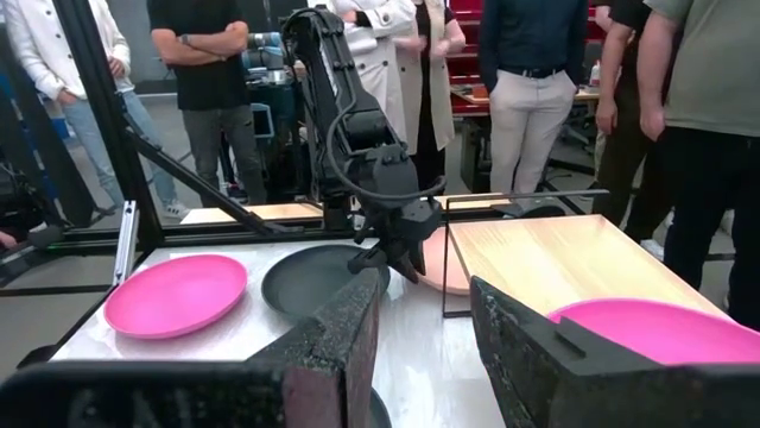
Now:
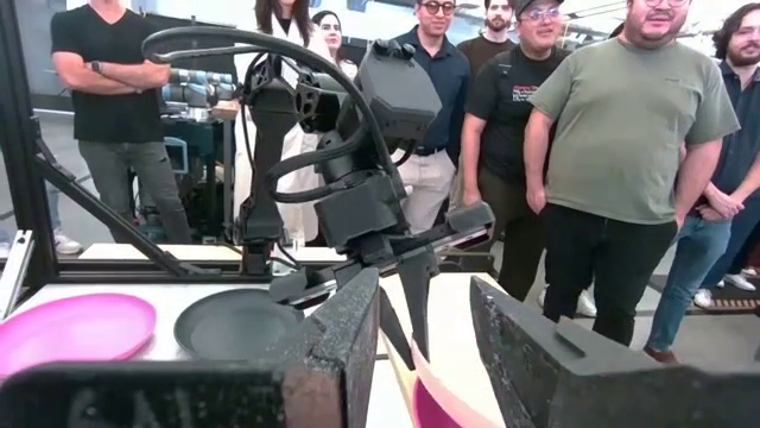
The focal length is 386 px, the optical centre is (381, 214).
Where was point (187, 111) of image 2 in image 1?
[266, 75]
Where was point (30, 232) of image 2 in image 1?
[134, 202]
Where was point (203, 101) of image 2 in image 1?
[280, 63]
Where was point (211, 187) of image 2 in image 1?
[297, 148]
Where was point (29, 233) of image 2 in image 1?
[133, 203]
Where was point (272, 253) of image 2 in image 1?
[353, 207]
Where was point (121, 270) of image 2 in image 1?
[216, 232]
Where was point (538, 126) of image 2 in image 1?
[656, 35]
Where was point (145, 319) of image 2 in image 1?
[237, 278]
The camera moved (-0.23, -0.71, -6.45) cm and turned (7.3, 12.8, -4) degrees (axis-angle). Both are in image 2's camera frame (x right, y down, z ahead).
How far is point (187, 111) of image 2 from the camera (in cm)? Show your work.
Match in image 1: (266, 75)
Lens distortion: small
With the camera's turn undone = (266, 75) rotated by (-7.3, -12.8, 4) degrees = (180, 107)
Disparity in x = 180 - 187 = -7 px, too small to triangulate
Depth ≈ 301.3 cm
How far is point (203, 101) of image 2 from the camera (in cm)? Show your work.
Match in image 1: (280, 63)
Lens distortion: small
With the camera's turn undone = (280, 63) rotated by (-7.3, -12.8, 4) degrees = (197, 97)
Disparity in x = 197 - 203 = -6 px, too small to triangulate
Depth ≈ 301.1 cm
